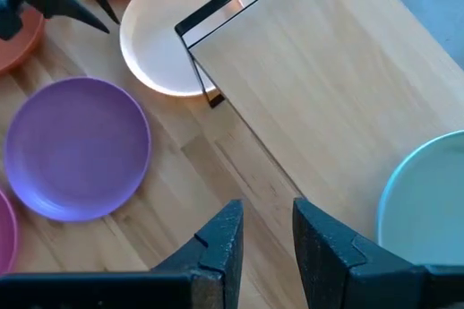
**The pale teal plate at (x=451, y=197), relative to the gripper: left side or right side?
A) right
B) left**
A) right

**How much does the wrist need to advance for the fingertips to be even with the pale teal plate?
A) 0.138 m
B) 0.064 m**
A) 0.138 m

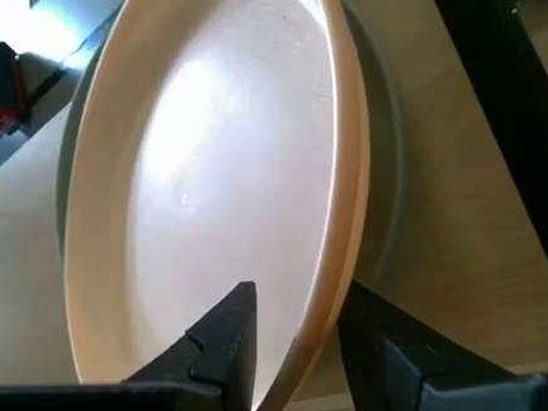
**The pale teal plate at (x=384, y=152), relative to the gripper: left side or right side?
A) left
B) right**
B) right

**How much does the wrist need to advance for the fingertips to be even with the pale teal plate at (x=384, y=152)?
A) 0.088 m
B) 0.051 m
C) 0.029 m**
B) 0.051 m

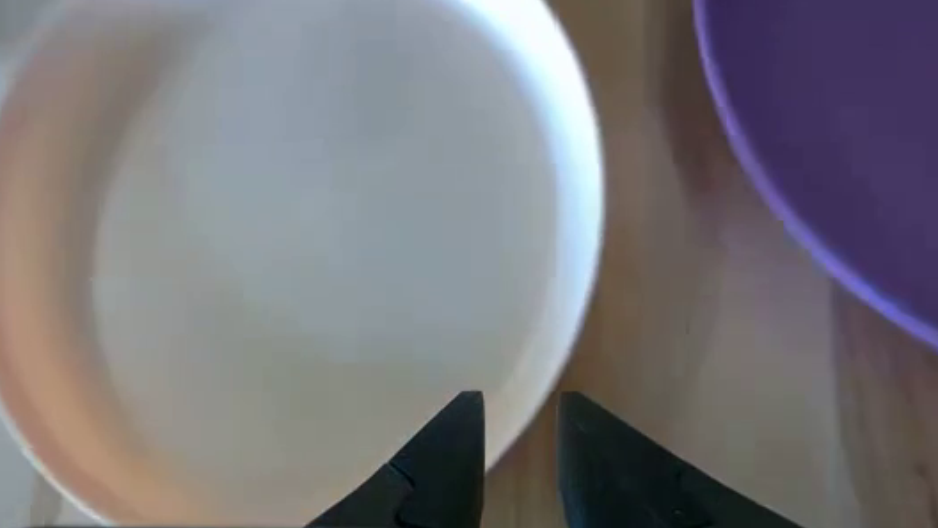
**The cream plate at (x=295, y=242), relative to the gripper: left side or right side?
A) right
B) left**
B) left

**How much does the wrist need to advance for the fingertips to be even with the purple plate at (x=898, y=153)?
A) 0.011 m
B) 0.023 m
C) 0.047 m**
C) 0.047 m

